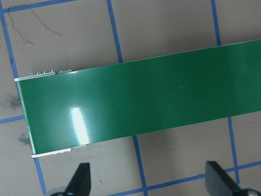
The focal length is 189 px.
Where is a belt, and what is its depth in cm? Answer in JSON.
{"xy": [142, 107], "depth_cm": 38.7}
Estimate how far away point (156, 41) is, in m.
0.45
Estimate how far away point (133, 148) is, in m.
0.46
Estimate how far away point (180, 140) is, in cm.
47.0
